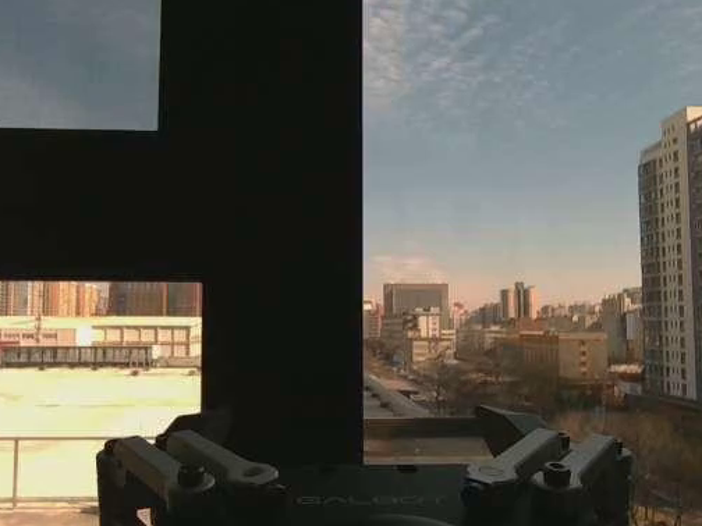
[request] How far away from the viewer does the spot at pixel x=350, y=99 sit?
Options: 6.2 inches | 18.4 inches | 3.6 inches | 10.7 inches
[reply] 18.4 inches
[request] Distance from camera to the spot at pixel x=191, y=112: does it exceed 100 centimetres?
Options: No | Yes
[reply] No
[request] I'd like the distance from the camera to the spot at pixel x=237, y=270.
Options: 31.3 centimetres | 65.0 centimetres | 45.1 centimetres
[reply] 45.1 centimetres
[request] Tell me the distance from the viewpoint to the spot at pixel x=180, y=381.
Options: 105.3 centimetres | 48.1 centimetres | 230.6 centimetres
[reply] 48.1 centimetres
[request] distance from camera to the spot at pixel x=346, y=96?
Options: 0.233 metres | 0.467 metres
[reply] 0.467 metres
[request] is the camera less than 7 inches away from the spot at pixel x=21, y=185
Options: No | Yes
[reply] No
